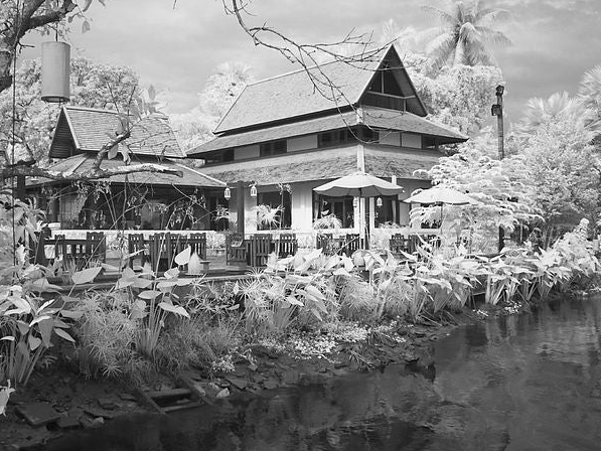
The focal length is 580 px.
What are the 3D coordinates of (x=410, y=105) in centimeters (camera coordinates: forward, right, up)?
(2426, 442, 487)

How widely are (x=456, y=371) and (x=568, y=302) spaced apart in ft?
28.2

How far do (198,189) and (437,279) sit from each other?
1048 centimetres

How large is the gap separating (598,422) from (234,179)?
18.8 m

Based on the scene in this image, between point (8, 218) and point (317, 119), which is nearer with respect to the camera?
point (8, 218)

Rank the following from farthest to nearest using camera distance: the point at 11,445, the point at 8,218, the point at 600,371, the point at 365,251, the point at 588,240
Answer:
the point at 588,240 → the point at 365,251 → the point at 600,371 → the point at 11,445 → the point at 8,218

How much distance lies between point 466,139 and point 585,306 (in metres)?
10.00

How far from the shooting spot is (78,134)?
60.1 feet

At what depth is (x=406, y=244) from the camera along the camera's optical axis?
14252 millimetres

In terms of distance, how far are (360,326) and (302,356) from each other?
62.9 inches

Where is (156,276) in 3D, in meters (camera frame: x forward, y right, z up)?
(6.79, -1.71, -0.60)

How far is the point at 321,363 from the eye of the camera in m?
8.00

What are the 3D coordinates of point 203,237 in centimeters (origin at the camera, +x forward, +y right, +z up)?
(1021, -172, -21)

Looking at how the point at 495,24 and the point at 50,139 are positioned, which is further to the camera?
the point at 495,24

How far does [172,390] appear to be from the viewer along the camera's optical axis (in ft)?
21.0

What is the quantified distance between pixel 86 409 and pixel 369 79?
681 inches

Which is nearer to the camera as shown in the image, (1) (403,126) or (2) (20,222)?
(2) (20,222)

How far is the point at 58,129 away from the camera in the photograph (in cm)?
1923

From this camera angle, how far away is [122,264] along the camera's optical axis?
7021 millimetres

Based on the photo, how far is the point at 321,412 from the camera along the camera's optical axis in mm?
6328

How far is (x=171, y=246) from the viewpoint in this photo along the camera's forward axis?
9.37 meters

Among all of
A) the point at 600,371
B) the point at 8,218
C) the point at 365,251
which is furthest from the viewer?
the point at 365,251

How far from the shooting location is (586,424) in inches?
234
